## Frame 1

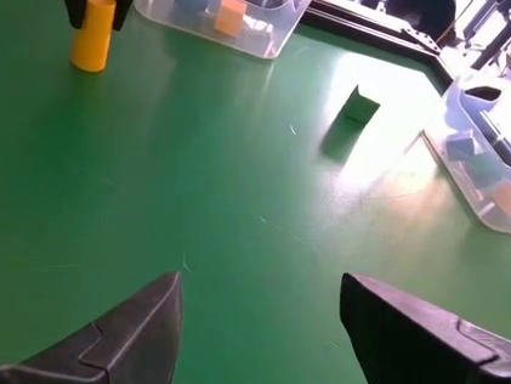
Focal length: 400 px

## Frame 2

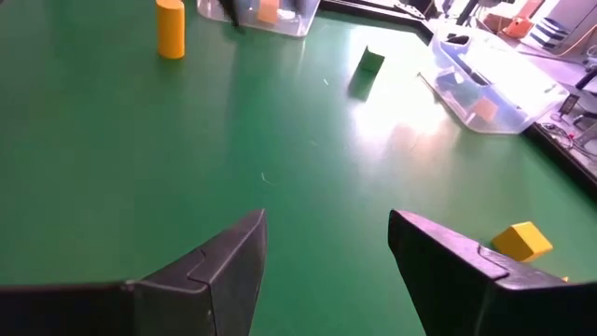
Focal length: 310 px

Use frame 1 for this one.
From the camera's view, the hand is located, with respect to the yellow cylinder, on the right.
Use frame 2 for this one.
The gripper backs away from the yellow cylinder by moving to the right.
